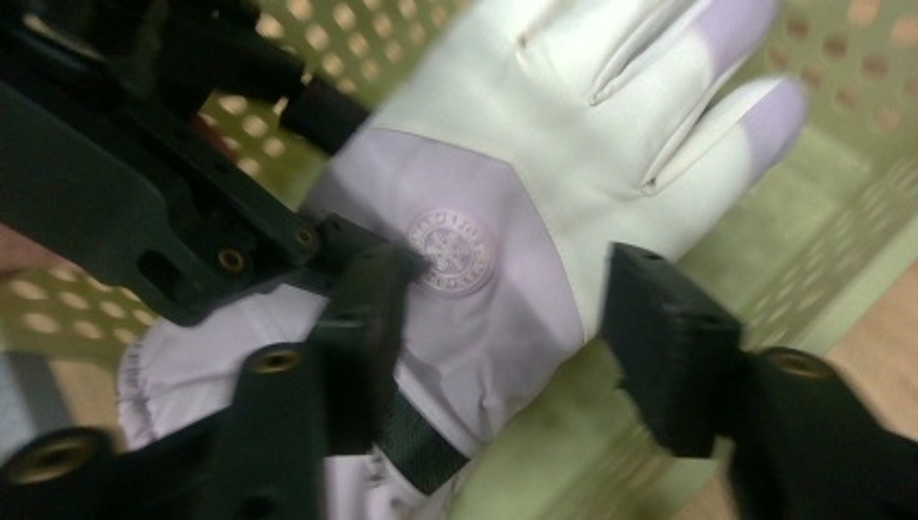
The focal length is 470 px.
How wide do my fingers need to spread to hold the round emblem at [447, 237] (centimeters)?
1.8
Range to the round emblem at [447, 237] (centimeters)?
13.3
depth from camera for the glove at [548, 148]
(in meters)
0.132
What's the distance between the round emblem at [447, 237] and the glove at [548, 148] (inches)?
1.5
